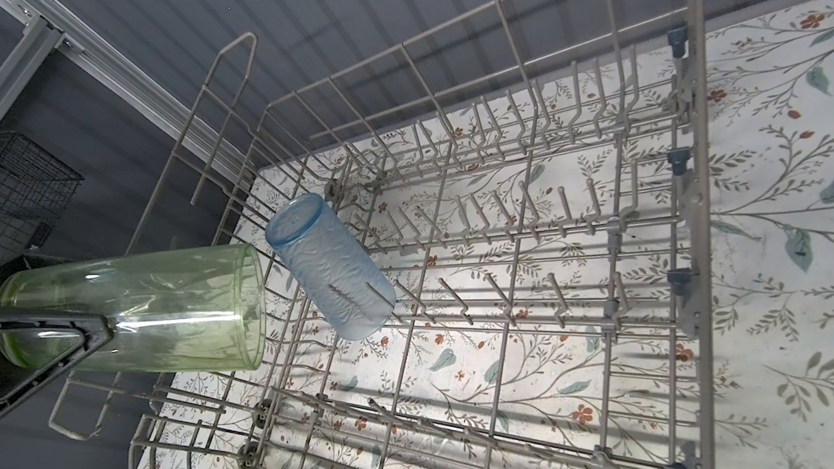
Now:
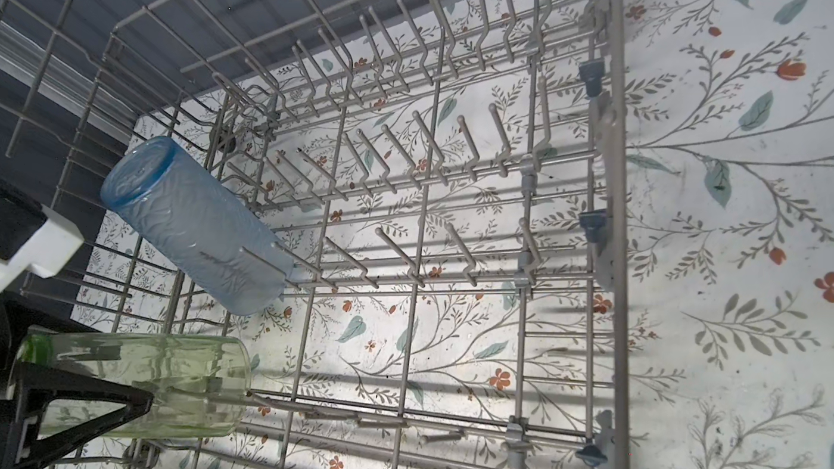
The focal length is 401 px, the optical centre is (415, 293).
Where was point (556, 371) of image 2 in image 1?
[638, 411]
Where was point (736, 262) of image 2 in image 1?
[819, 322]
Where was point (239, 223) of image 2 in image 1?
[361, 263]
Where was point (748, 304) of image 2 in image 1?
[831, 362]
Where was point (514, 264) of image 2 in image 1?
[598, 311]
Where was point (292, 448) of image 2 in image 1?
[386, 460]
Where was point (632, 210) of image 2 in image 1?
[714, 270]
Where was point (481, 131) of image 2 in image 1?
[567, 194]
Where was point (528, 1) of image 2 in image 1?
[614, 84]
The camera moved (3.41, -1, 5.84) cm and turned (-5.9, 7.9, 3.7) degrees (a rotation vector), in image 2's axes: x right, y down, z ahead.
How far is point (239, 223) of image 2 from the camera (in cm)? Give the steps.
Match in image 1: (361, 263)
Lens distortion: small
With the camera's turn undone = (361, 263) rotated by (5.9, -7.9, -3.7) degrees = (299, 225)
Disparity in x = 299 - 239 = 60 px
Pixels from centre = 299 - 415 = -116 px
Depth = (focal length · move right - pixels from centre · move ahead) / disparity = (401 · 3.41 - (-116) · 5.84) / 60 = (1367.41 - (-677.44)) / 60 = 2044.85 / 60 = 34.1 cm
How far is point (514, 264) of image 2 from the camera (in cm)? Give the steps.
Match in image 1: (598, 311)
Lens distortion: small
With the camera's turn undone = (598, 311) rotated by (5.9, -7.9, -3.7) degrees = (534, 260)
Disparity in x = 534 - 514 = 20 px
Pixels from centre = 534 - 415 = 119 px
Depth = (focal length · move right - pixels from centre · move ahead) / disparity = (401 · 3.41 - 119 · 5.84) / 20 = (1367.41 - 694.96) / 20 = 672.45 / 20 = 33.6 cm
